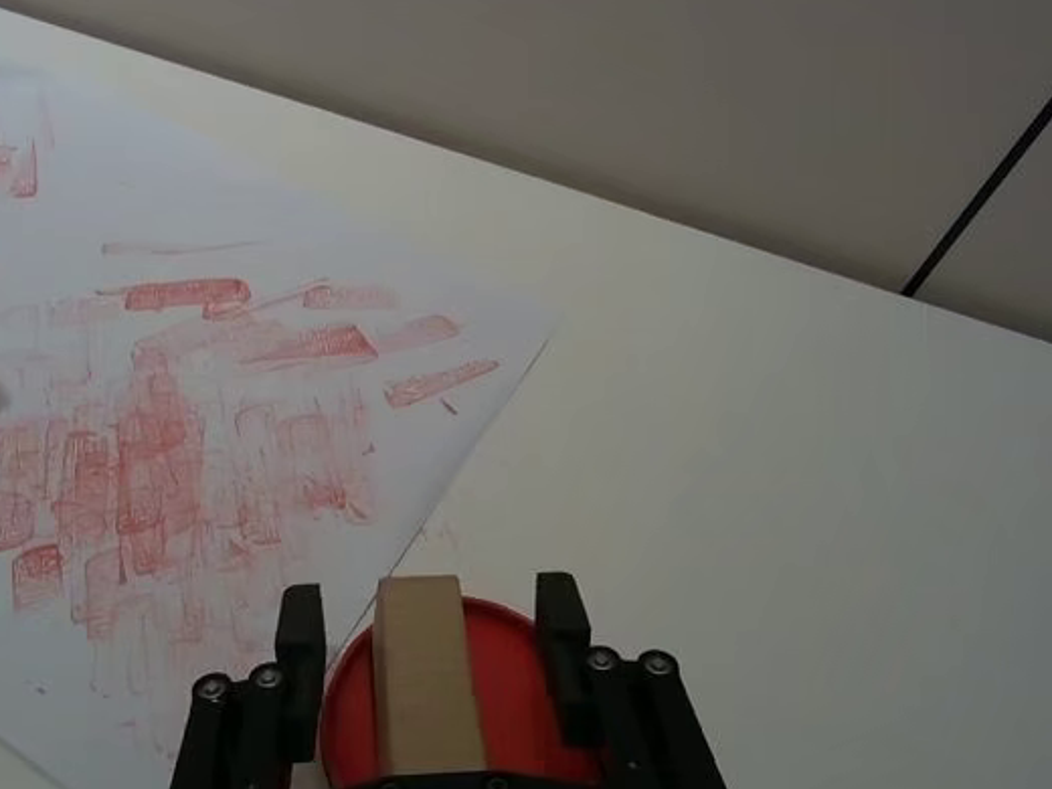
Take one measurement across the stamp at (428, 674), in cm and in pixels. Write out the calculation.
Physical size ≈ 1.7 cm
Opposite edges: (376, 678), (471, 671)
Size in pixels = √((471 - 376)² + (678 - 671)²) = 95 px
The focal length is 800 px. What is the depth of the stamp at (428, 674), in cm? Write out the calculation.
Depth = focal length × physical size / size in pixels = 800 × 1.7 / 95 = 14.3 cm
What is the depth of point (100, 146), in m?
0.33
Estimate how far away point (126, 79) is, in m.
0.36
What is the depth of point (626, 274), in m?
0.32
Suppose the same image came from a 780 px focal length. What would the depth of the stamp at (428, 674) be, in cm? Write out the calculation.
Depth = focal length × physical size / size in pixels = 780 × 1.7 / 95 = 14.0 cm
